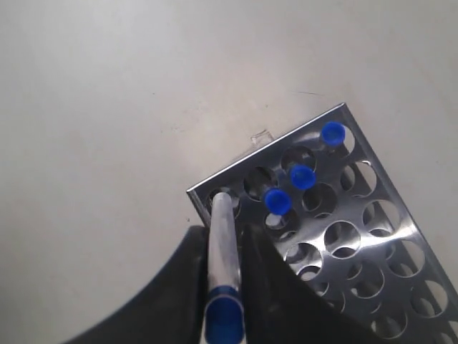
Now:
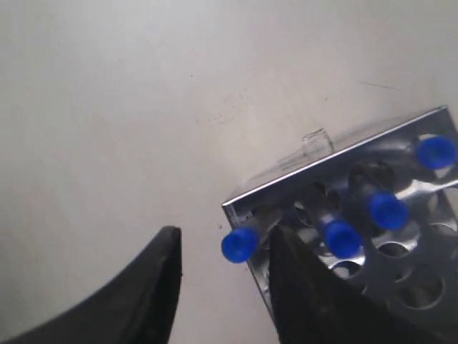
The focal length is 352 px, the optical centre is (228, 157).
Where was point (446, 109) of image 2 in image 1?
[345, 105]
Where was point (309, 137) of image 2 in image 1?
[256, 137]
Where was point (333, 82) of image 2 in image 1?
[271, 92]
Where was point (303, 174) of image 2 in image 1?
[248, 161]
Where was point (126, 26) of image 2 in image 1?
[92, 54]
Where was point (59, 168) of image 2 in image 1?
[38, 181]
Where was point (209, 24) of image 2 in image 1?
[165, 49]
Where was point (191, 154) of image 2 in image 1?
[158, 159]
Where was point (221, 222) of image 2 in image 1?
[188, 215]
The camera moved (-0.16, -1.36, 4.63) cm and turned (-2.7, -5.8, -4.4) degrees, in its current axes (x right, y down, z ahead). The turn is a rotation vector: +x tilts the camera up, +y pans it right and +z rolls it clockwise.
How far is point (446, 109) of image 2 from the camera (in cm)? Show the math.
Same point in image 1: (345, 105)
Lens distortion: small
Without the rotation = (345, 105) rotated by (2.7, 5.8, 4.4) degrees = (392, 96)
Shift in x = 392 − 446 = -54 px
Pixels from centre = 392 − 228 = 164 px
Depth = (focal length × move right − pixels from centre × move ahead) / shift = (352 × (-0.16) − 164 × 4.63) / (-54) = (-56.32 − 759.32) / (-54) = -815.64 / (-54) = 15.1 cm
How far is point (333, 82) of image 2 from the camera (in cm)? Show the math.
Same point in image 1: (271, 92)
Lens distortion: small
Without the rotation = (271, 92) rotated by (2.7, 5.8, 4.4) degrees = (314, 78)
Shift in x = 314 − 333 = -19 px
Pixels from centre = 314 − 228 = 86 px
Depth = (focal length × move right − pixels from centre × move ahead) / shift = (352 × (-0.16) − 86 × 4.63) / (-19) = (-56.32 − 398.18) / (-19) = -454.5 / (-19) = 23.9 cm
